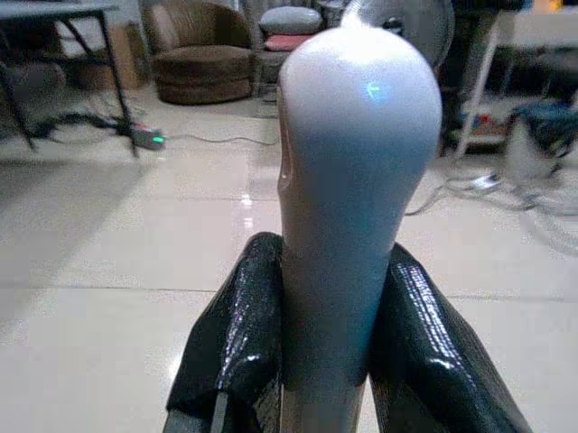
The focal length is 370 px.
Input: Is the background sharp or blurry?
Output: Somewhat blurry
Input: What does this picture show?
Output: A gripper with dark, shiny fingers holds a smooth, pale, upright object above a glossy tiled floor, with a brown armchair and other furniture behind.
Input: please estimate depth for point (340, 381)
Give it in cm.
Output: Maybe 7.7cm.
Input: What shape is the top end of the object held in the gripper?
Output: It is rounded and bulges wider than the part below it.
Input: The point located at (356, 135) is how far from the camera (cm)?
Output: About 5.7cm from the camera.
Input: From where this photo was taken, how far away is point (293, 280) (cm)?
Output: Roughly 6.7cm.
